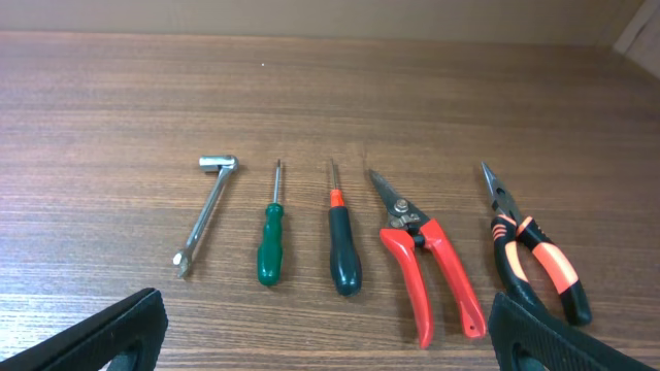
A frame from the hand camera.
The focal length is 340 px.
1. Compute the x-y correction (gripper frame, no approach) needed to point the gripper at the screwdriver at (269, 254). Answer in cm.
left by 4 and down by 8
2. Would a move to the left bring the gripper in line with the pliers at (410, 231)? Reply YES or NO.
NO
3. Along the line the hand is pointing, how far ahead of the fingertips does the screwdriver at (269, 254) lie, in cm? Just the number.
13
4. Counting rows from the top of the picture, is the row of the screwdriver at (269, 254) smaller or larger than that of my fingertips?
smaller
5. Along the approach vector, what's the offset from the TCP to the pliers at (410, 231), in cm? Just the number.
16
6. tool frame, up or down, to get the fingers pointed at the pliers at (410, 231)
down
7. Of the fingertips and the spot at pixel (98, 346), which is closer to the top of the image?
the fingertips
